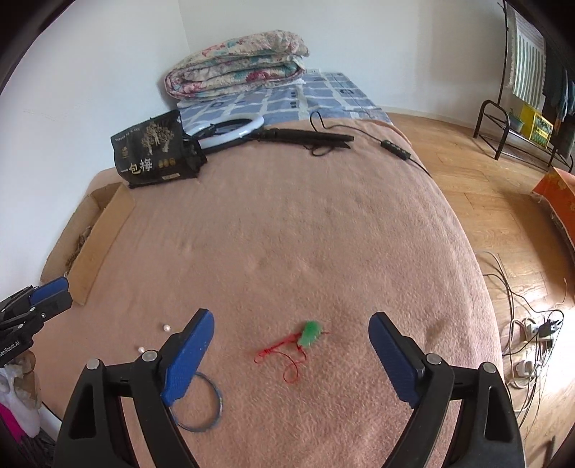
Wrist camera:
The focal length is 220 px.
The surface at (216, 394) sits 18.1 centimetres from the camera.
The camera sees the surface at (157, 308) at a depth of 24.5 centimetres.
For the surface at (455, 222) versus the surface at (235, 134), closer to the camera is the surface at (455, 222).
